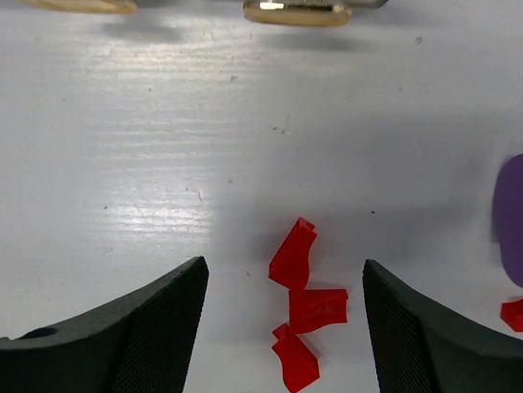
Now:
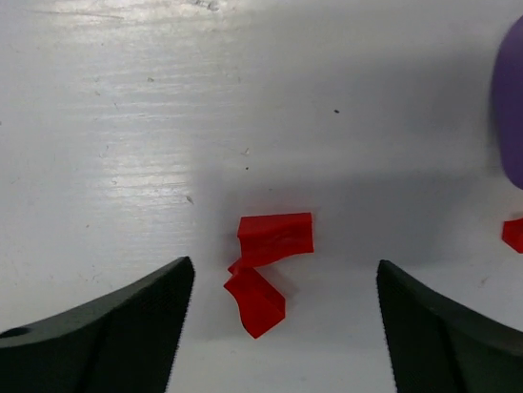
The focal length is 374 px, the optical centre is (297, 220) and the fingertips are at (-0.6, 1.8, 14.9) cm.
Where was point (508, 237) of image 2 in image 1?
[506, 317]
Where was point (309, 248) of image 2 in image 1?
[343, 319]
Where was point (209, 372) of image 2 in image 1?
out of view
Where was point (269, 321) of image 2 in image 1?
[305, 380]
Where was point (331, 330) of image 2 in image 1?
[356, 390]
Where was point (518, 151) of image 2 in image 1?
[516, 256]
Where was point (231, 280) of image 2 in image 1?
[277, 344]
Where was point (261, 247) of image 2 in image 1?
[304, 317]
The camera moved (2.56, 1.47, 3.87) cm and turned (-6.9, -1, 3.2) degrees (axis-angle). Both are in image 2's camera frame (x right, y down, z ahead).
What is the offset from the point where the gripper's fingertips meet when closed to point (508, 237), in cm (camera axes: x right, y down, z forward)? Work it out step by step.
Match in image 1: (506, 317)
Lens distortion: small
Corrected for the turn = (506, 317) rotated by (6.9, 1, -3.2) degrees = (514, 259)
Parallax in y = 259 - 237 = 22 px
Pixels from centre = 259 - 220 = 39 px
Depth = (focal length * move down - pixels from centre * move ahead) / parallax = (374 * 1.47 - 39 * 3.87) / 22 = (549.78 - 150.93) / 22 = 398.85 / 22 = 18.1 cm
Right of the camera = (x - centre x) * depth / focal length = (508 - 297) * 18.1 / 374 = 10.2 cm
Down from the camera = (y - centre y) * depth / focal length = (237 - 220) * 18.1 / 374 = 0.8 cm
Offset = (right, down, depth) - fingertips = (10.2, 0.8, 18.1) - (-0.6, 1.8, 14.9) = (10.8, -1.0, 3.2) cm
Between the fingers? no
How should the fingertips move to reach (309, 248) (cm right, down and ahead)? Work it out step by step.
Match in image 1: (343, 319)
Lens distortion: small
Corrected for the turn = (343, 319) rotated by (6.9, 1, -3.2) degrees = (353, 269)
Parallax in x = 353 - 309 = 44 px
Pixels from centre = 353 - 297 = 56 px
Depth = (focal length * move right - pixels from centre * move ahead) / parallax = (374 * 2.56 - 56 * 3.87) / 44 = (957.44 - 216.72) / 44 = 740.72 / 44 = 16.8 cm
Right of the camera = (x - centre x) * depth / focal length = (309 - 297) * 16.8 / 374 = 0.5 cm
Down from the camera = (y - centre y) * depth / focal length = (248 - 220) * 16.8 / 374 = 1.3 cm
Offset = (right, down, depth) - fingertips = (0.5, 1.3, 16.8) - (-0.6, 1.8, 14.9) = (1.1, -0.5, 1.9) cm
Between the fingers? no
